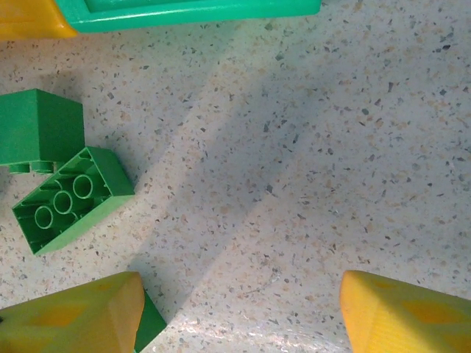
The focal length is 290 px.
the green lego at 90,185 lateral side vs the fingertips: left
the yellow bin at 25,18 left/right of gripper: left
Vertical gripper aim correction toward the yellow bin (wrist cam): up
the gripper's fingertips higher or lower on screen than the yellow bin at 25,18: lower
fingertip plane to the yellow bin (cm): 10
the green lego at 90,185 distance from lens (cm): 16
